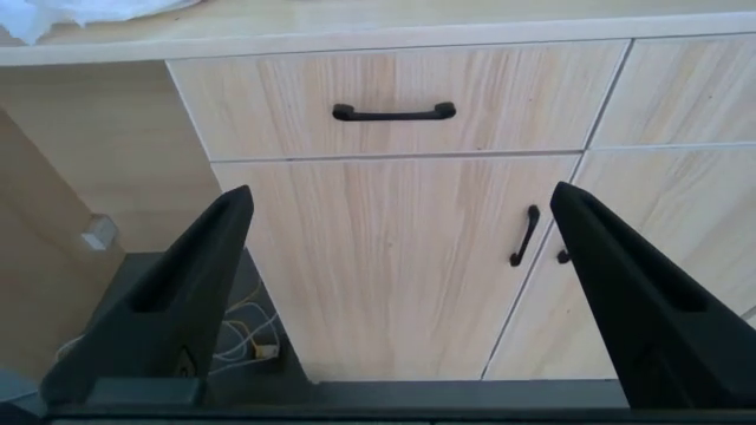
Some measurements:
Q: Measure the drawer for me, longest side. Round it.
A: 46 centimeters
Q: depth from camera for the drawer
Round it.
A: 42 centimeters
